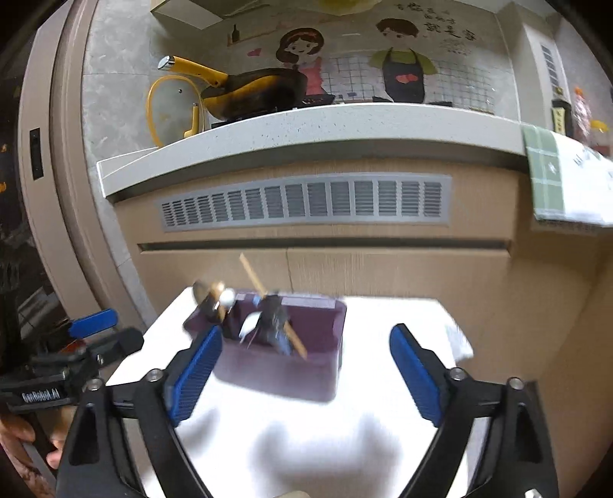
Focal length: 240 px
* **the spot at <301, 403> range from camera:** 26 cm.
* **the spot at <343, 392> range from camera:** 26 cm.
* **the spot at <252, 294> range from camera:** 30 cm.
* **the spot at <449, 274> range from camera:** 37 cm.
